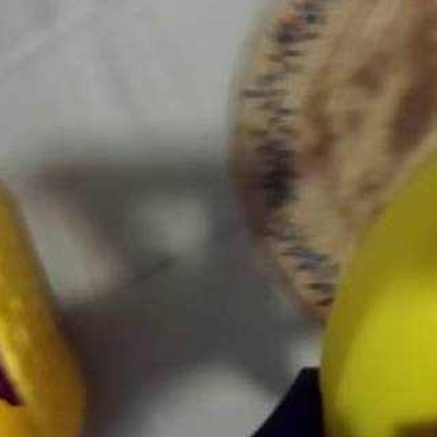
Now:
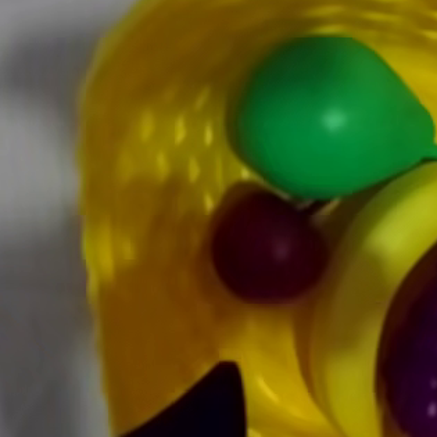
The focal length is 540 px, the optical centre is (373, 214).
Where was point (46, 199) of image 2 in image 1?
out of view
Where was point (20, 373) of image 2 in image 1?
out of view
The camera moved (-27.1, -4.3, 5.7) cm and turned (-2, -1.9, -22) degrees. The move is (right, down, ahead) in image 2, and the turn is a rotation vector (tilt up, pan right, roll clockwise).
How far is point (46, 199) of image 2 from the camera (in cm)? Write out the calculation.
Match in image 1: out of view, so can't triangulate
Estimated depth: about 24.8 cm
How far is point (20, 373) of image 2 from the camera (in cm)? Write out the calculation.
Match in image 1: out of view, so can't triangulate
Estimated depth: about 26.3 cm
